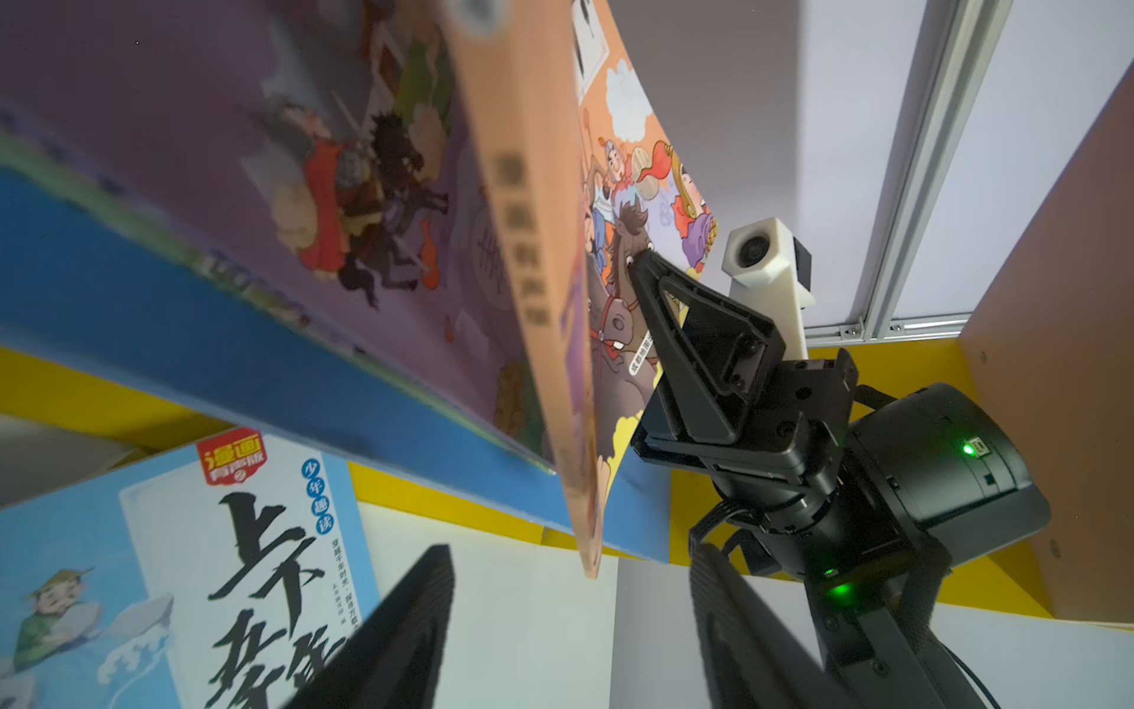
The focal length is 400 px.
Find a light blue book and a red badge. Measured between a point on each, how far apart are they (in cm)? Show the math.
Light blue book: at (186, 574), depth ≈ 15.5 cm
Red badge: at (234, 454), depth ≈ 17.4 cm
Difference in the image plane ≈ 3.9 cm
Depth difference = 17.4 − 15.5 = 1.9 cm
Straight-line distance = √(difference in the image plane² + depth difference²) = √(3.9² + 1.9²) = 4.3 cm
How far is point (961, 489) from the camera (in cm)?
17.9
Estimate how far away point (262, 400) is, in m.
0.084
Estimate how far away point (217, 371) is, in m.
0.077
